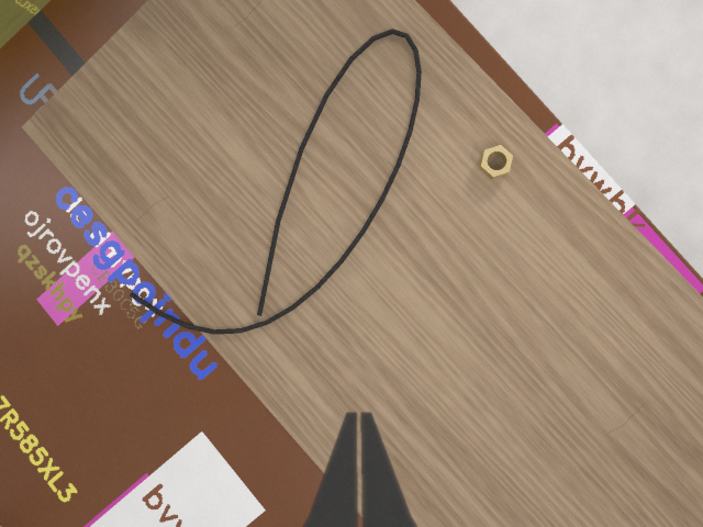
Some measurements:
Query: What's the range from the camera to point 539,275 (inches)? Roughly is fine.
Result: 14 inches
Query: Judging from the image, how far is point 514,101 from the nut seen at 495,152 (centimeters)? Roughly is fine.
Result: 4 centimeters
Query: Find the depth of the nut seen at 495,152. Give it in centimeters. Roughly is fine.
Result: 36 centimeters
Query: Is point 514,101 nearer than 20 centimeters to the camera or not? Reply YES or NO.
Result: NO
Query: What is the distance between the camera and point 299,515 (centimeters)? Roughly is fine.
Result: 38 centimeters
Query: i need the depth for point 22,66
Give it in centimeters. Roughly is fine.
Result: 40 centimeters
